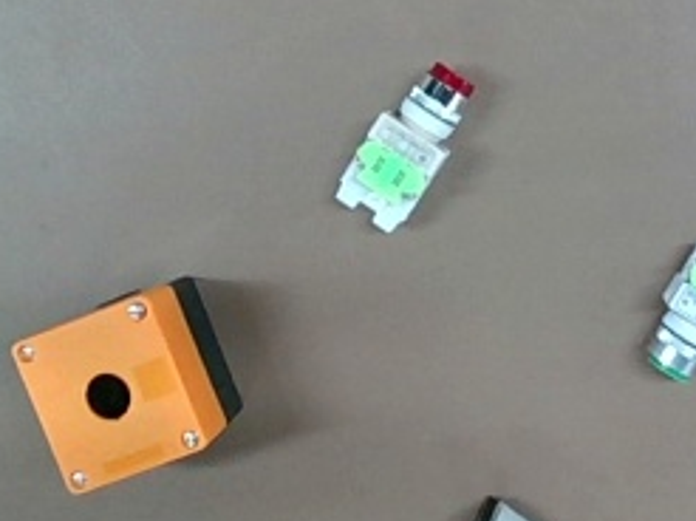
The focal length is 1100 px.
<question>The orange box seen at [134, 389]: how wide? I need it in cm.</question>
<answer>8.8 cm</answer>
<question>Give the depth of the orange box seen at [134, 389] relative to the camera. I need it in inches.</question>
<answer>19.8 in</answer>
